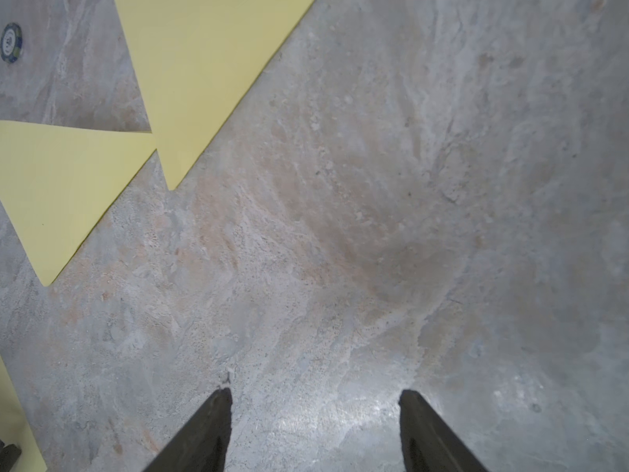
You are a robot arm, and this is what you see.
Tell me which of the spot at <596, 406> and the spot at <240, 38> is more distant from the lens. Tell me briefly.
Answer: The spot at <240, 38>, it's more distant.
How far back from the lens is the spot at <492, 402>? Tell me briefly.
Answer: It's 12.7 centimetres away.
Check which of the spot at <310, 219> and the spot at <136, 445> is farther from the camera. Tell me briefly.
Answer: The more distant is the spot at <136, 445>.
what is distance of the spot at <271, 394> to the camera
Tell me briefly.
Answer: Close to 17.1 centimetres.
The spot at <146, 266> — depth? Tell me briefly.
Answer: It's about 22.0 centimetres away.
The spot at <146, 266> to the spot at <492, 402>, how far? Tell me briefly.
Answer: Around 25.3 centimetres, point to point.
